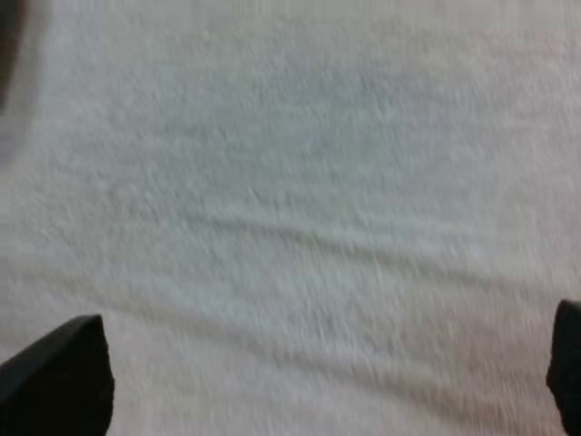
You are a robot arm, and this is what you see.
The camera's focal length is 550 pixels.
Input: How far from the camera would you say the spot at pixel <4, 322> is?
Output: 41.9 cm, roughly.
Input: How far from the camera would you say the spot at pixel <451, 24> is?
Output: 35.9 cm, roughly.
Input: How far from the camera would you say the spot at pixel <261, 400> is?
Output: 34.2 cm, roughly.
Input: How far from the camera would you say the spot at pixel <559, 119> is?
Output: 32.4 cm, roughly.
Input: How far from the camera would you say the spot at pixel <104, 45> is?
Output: 45.1 cm, roughly.
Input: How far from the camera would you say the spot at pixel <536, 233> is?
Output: 31.4 cm, roughly.
